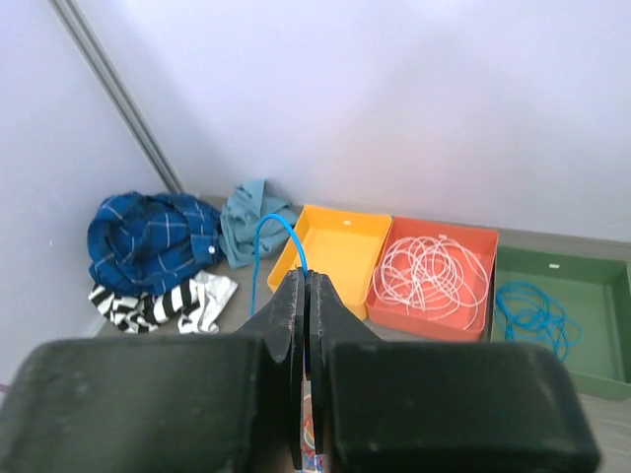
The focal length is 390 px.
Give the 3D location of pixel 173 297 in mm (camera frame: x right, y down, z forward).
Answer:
(-270, 115, 722)

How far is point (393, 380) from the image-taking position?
0.032 meters

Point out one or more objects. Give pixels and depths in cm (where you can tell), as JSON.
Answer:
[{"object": "thin blue cable", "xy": [257, 267]}, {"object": "blue coil", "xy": [537, 310], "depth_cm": 61.8}, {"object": "white cable coil", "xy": [434, 271]}]

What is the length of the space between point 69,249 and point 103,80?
345 mm

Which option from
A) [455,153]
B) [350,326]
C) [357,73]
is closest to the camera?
[350,326]

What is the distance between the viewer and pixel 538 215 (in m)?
0.690

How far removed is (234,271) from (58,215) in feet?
1.139

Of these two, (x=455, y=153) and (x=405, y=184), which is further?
(x=405, y=184)

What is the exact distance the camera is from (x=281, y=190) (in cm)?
88.3

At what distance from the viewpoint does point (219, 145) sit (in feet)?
2.745

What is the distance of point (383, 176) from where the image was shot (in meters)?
0.748

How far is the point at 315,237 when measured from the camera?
81.8 cm

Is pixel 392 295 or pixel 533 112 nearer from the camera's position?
pixel 533 112

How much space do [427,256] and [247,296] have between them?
351 millimetres

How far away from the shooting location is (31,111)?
26.02 inches

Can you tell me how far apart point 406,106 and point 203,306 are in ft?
1.641

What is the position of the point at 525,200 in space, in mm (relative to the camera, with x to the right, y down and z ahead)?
(368, -62, 675)

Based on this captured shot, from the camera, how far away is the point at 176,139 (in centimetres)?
86.9
